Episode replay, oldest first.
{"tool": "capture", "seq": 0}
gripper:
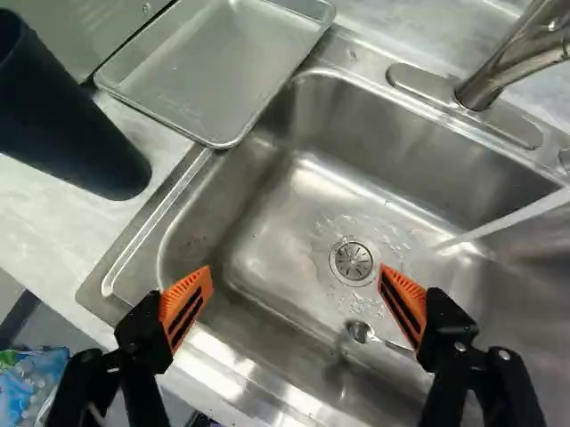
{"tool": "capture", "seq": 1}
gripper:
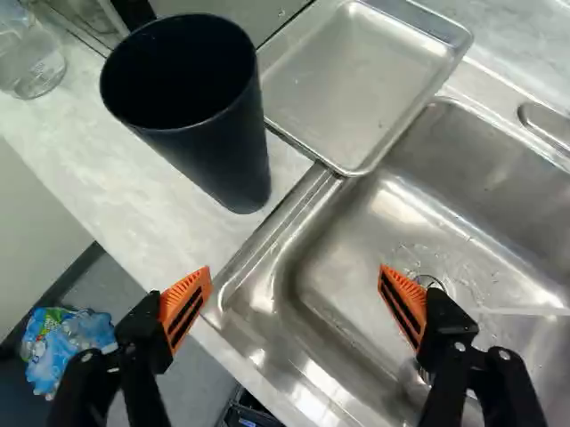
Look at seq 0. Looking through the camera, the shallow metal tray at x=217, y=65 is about 332 millimetres away.
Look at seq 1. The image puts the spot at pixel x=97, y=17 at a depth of 346 millimetres.
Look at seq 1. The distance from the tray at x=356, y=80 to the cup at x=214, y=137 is 300 millimetres.
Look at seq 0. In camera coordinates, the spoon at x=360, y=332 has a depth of 445 millimetres.
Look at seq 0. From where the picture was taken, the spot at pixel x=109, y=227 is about 262 millimetres away.
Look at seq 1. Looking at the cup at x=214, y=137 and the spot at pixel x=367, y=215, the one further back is the spot at pixel x=367, y=215.
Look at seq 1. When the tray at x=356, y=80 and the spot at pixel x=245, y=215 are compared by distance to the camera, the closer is the spot at pixel x=245, y=215.
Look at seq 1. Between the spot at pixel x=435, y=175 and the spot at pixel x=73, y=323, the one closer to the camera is the spot at pixel x=435, y=175.
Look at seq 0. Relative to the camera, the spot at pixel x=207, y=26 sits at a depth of 356 millimetres.
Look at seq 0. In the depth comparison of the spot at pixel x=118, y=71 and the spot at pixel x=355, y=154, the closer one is the spot at pixel x=118, y=71.
